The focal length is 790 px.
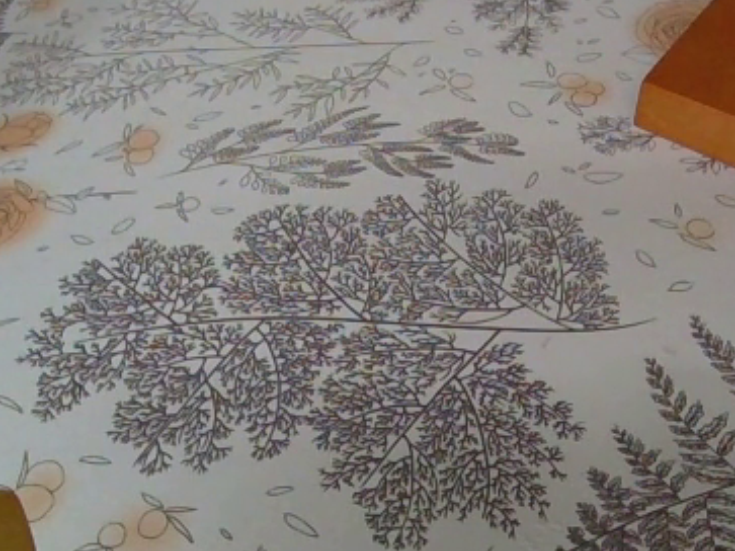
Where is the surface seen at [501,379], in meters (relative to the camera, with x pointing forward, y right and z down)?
(0.194, 0.033, 0.025)

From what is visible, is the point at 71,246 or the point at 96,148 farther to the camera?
the point at 96,148

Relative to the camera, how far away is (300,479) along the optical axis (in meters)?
0.18

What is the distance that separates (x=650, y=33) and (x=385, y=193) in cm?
11.8

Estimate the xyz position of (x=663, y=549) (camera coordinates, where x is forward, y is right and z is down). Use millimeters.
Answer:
(165, 62, 58)

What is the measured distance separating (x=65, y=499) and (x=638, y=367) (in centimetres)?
13.8

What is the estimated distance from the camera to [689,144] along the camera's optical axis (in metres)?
0.23

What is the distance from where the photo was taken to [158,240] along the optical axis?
0.23 metres

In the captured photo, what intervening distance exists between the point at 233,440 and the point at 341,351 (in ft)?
0.11

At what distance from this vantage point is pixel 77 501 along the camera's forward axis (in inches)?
7.38

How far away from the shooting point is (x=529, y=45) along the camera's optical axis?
273 mm

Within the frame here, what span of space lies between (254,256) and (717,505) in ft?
0.44

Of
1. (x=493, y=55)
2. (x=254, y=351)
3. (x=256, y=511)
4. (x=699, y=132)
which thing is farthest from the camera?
(x=493, y=55)

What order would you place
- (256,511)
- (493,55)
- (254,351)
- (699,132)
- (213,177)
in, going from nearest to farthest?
(256,511) → (254,351) → (699,132) → (213,177) → (493,55)

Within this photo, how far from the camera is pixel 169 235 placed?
23.5cm

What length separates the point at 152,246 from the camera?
0.23m

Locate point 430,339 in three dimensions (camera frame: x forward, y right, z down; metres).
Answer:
(0.204, 0.016, 0.016)

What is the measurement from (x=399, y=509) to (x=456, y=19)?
18.4 centimetres

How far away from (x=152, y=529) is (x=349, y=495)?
4.4cm

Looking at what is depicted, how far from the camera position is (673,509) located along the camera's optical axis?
17.0 cm

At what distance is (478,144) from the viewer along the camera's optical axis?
0.24 m

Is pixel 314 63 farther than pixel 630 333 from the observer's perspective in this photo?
Yes

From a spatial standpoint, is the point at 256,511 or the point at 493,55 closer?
the point at 256,511
